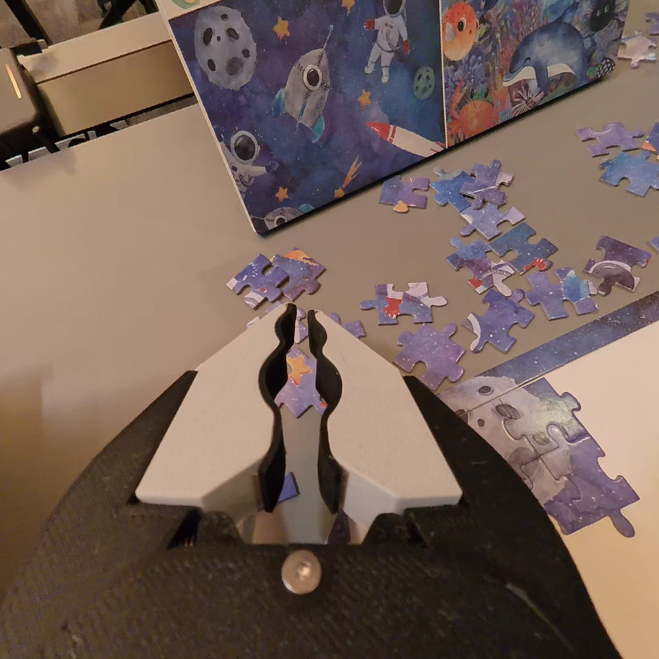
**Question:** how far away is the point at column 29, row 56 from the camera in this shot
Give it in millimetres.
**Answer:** Roughly 340mm

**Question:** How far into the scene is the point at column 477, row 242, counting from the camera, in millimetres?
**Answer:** Roughly 222mm

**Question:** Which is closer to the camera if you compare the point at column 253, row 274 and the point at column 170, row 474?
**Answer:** The point at column 170, row 474

